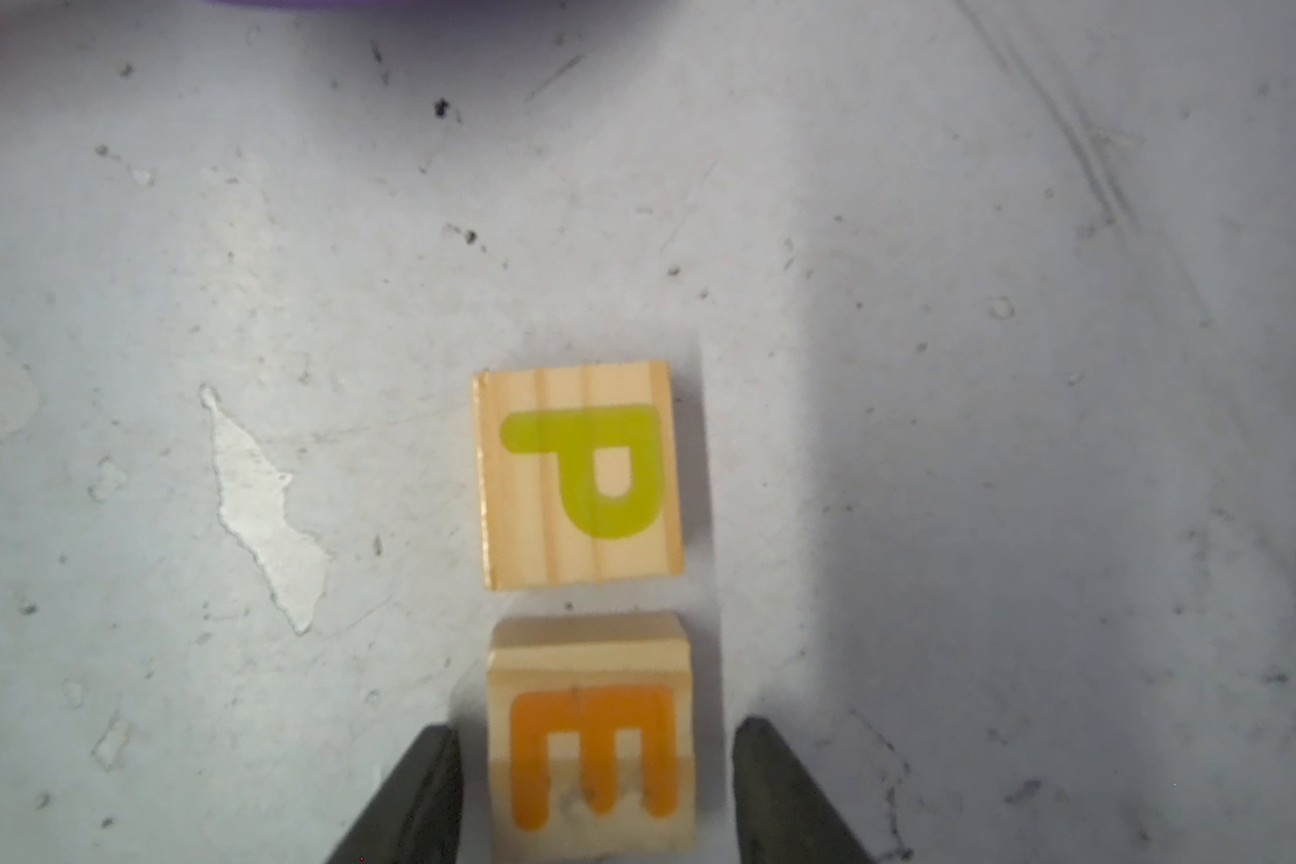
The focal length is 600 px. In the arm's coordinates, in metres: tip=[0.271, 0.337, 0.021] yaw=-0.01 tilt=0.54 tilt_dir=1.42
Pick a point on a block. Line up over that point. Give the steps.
Block: pixel (575, 430)
Going straight down, the gripper lands at: (594, 759)
Gap right in the image ≈ -0.004 m
Gap up in the image ≈ 0.049 m
Image right, in the arm's axes = (cos(yaw), sin(yaw)) = (cos(-0.01), sin(-0.01)) = (1.000, -0.010)
Image up, in the arm's axes = (-sin(yaw), cos(yaw)) = (0.010, 1.000)
Move = gap right × image right + gap up × image up = -0.004 × (1.000, -0.010) + 0.049 × (0.010, 1.000) = (-0.004, 0.049) m
Target = tip + move = (0.271, 0.337) + (-0.004, 0.049) = (0.267, 0.386) m
Length of the move = √((-0.004)² + 0.049²) = 0.049 m
Lined up before moving (within 0.02 m)? 0.049 ≥ 0.02, so no
